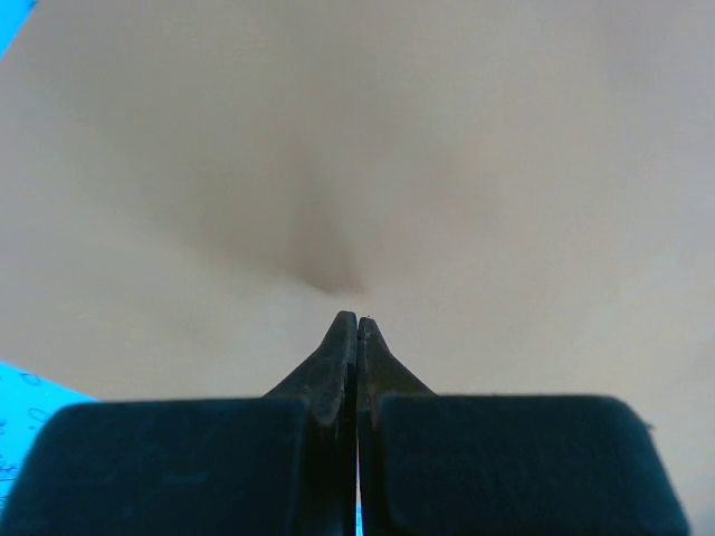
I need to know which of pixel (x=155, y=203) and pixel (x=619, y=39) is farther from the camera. Pixel (x=619, y=39).
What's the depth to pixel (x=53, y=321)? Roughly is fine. About 14 centimeters.
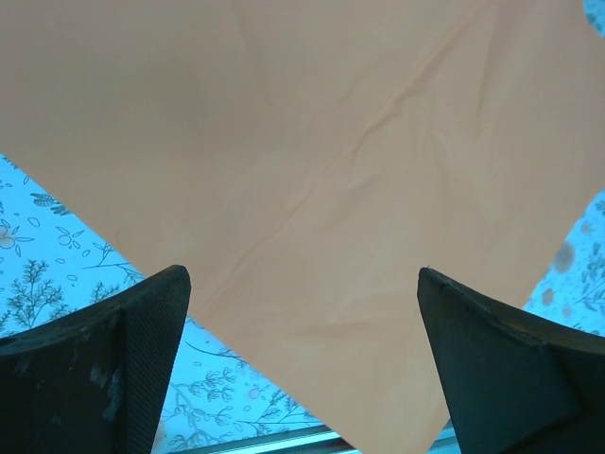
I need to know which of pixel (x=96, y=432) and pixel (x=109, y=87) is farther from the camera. Pixel (x=109, y=87).
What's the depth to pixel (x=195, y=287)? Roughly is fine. About 31 centimeters.
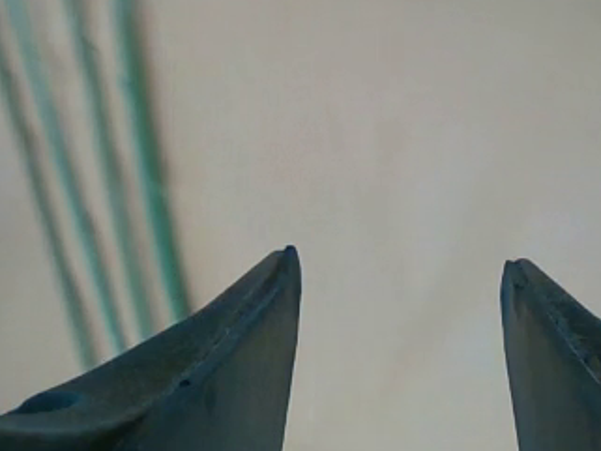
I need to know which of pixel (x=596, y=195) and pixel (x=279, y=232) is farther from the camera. Pixel (x=279, y=232).
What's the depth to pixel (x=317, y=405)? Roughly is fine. About 31 centimeters.
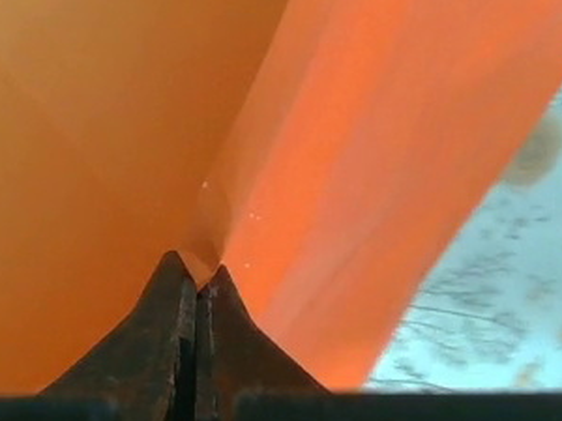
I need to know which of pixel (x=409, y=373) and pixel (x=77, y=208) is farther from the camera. Pixel (x=409, y=373).
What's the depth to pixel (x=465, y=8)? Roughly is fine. About 31 centimeters.
